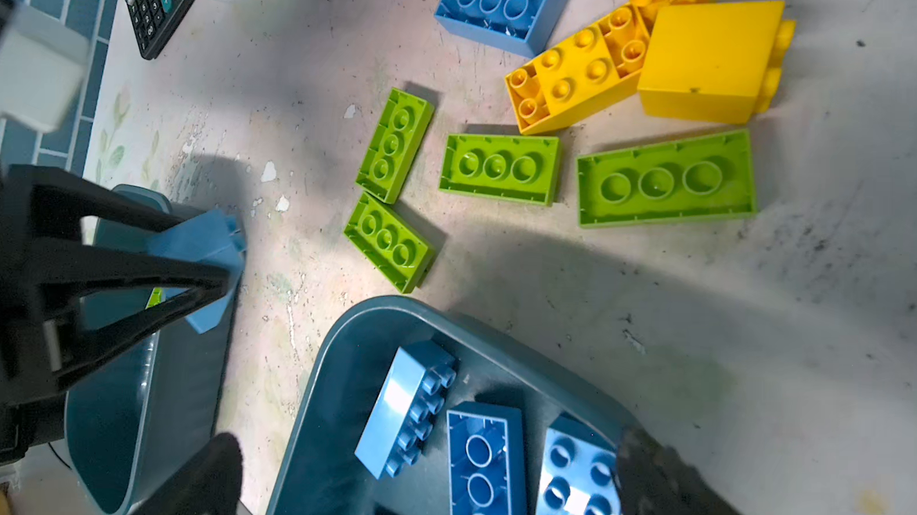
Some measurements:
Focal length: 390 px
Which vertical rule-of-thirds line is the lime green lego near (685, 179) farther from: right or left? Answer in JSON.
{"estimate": "left"}
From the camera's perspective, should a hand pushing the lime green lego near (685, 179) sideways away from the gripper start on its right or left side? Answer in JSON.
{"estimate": "left"}
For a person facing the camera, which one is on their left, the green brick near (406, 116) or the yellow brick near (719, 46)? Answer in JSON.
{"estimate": "the yellow brick"}
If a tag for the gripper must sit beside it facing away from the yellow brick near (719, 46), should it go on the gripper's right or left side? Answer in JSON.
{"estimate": "left"}
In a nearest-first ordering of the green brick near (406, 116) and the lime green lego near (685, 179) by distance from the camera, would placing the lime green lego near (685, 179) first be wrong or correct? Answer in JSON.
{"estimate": "correct"}
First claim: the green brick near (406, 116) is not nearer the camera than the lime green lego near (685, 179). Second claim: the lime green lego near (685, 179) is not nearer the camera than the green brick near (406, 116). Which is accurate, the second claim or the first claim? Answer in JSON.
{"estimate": "the first claim"}
